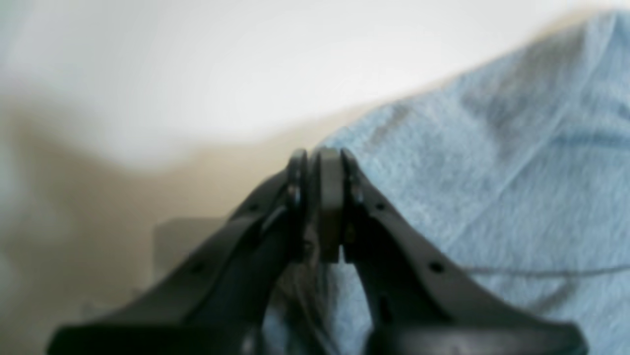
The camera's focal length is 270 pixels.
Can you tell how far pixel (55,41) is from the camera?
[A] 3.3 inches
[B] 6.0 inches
B
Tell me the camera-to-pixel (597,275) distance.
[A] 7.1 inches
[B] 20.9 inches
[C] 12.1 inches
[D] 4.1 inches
A
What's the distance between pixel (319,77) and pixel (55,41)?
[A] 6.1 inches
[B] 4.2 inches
A
